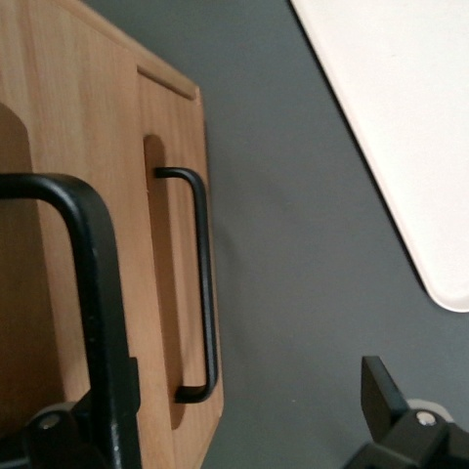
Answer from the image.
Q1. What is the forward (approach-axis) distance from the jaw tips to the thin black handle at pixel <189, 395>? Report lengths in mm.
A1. 105

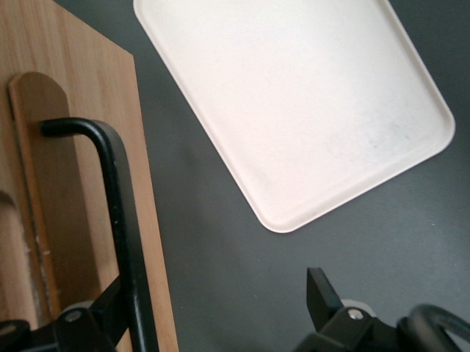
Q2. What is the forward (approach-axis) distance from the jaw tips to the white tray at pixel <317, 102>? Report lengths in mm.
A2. 230

